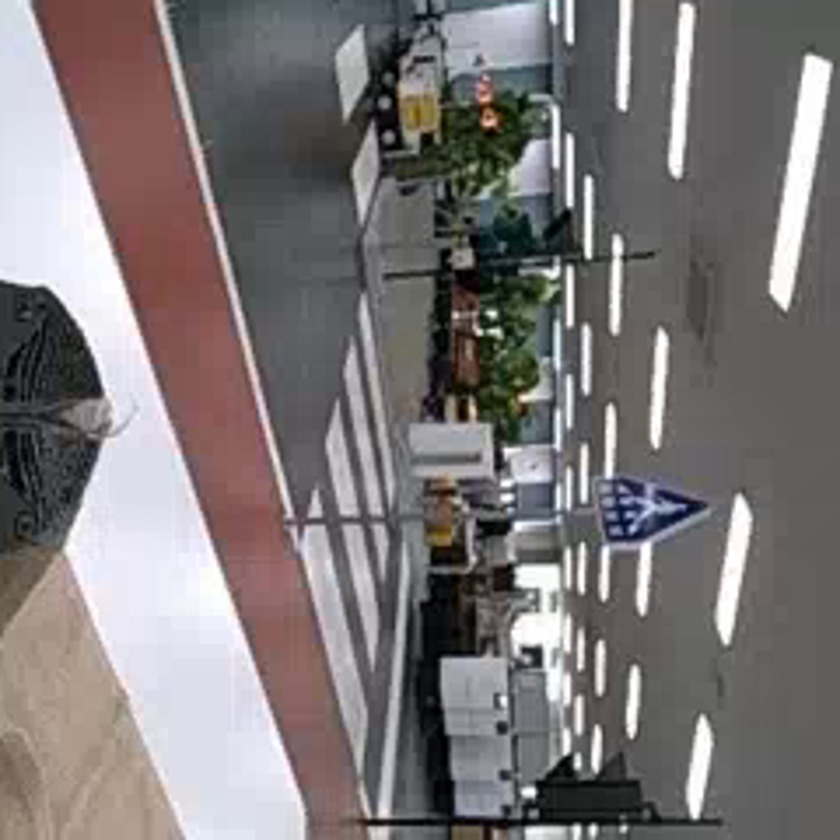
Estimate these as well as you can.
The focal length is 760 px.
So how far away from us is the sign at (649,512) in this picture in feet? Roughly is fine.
11
